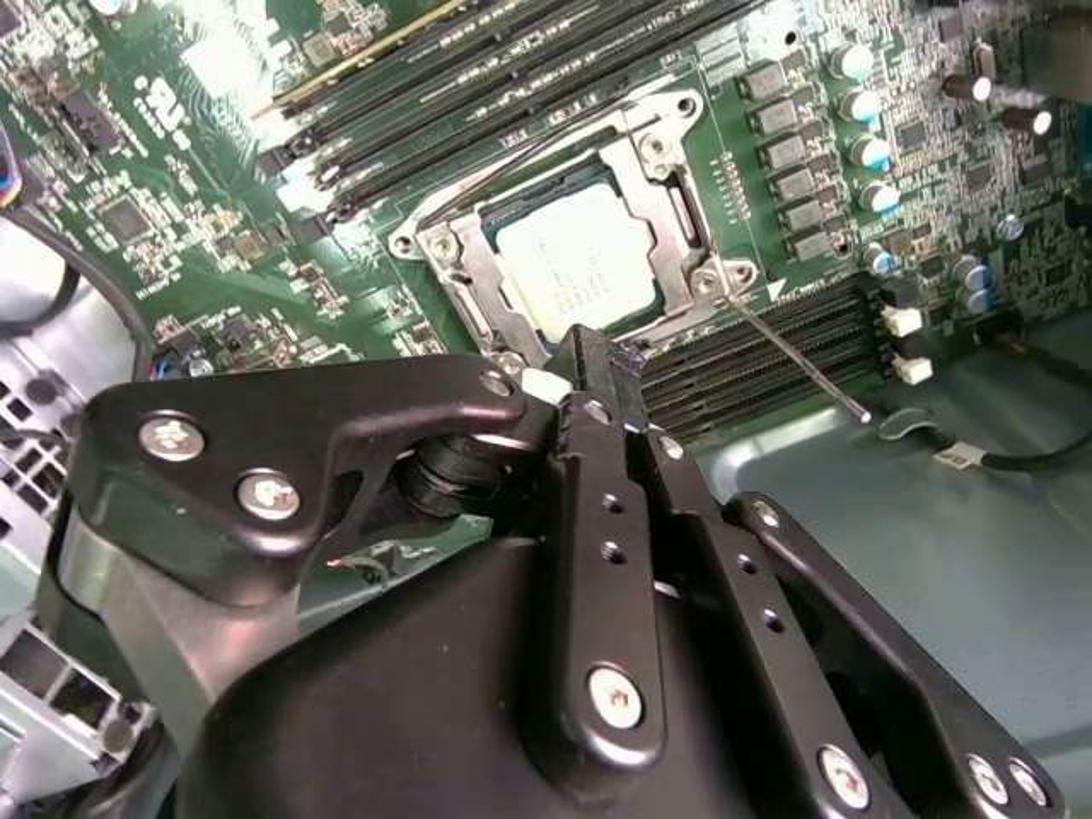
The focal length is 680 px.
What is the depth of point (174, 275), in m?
0.218
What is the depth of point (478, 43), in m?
0.181
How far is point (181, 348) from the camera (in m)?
0.232
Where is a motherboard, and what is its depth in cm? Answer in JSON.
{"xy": [309, 183], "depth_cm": 18.9}
